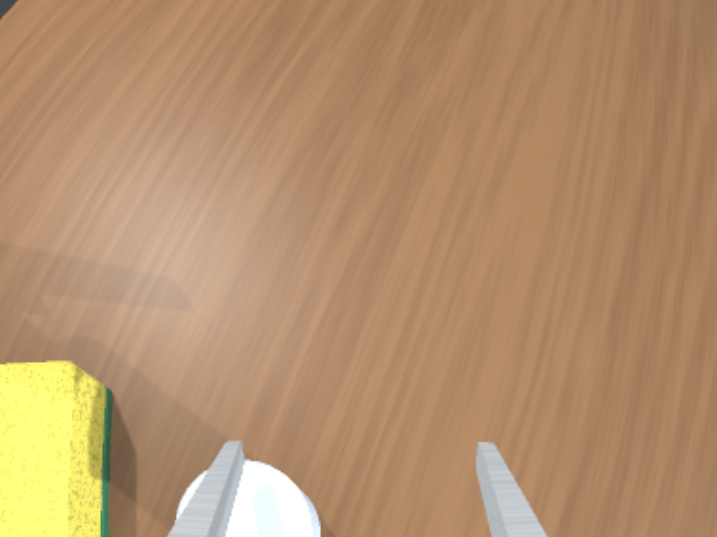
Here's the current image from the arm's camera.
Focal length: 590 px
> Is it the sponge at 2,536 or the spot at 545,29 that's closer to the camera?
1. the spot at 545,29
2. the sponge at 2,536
2
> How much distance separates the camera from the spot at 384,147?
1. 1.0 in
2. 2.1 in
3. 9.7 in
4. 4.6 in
3
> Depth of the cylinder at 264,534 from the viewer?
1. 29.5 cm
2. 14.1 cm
2
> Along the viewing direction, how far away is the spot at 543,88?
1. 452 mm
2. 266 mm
2
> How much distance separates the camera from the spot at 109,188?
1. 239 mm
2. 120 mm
1
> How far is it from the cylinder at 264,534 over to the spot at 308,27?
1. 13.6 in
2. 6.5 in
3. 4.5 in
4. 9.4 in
4
